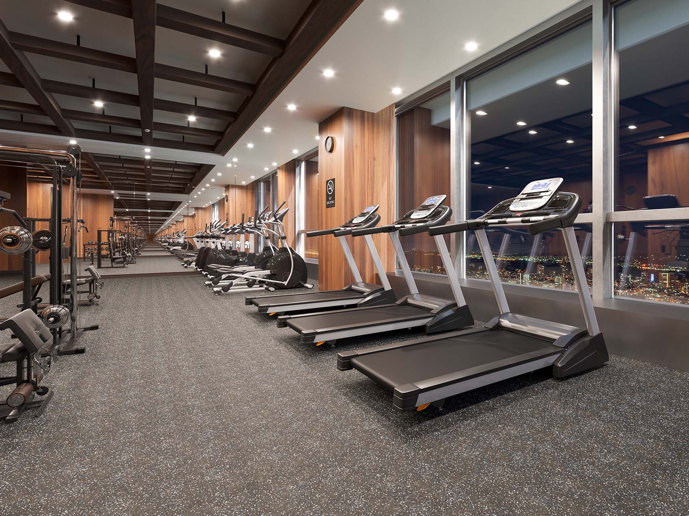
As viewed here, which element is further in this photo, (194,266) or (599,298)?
(194,266)

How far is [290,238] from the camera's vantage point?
10.1 metres

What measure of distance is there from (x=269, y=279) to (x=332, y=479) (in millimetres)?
5065

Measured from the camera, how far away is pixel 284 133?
7.05 meters

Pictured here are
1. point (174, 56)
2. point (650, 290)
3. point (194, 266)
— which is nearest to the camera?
point (650, 290)

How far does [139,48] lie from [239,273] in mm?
3752

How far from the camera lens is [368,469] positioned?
1.43 metres

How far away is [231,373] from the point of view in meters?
2.49

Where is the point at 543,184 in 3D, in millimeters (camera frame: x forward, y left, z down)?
(2551, -1445, -532)

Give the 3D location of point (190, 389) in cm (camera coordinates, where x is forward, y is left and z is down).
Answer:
(224, 94, 81)

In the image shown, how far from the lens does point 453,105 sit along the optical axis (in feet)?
15.2

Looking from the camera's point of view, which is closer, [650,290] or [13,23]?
[650,290]

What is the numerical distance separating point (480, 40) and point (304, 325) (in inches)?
136

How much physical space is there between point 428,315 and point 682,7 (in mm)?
3286

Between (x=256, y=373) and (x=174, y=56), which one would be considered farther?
(x=174, y=56)

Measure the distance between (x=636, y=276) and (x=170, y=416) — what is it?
3.69 metres

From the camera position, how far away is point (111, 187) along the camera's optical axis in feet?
41.4

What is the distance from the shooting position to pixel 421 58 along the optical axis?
416 cm

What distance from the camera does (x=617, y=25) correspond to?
315cm

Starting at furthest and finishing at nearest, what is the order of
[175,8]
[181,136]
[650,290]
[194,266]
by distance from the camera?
1. [194,266]
2. [181,136]
3. [175,8]
4. [650,290]

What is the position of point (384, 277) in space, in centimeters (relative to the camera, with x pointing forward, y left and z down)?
(416, -47, 23)

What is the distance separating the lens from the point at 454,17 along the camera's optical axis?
3.36 metres

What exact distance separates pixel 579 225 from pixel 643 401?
196 cm
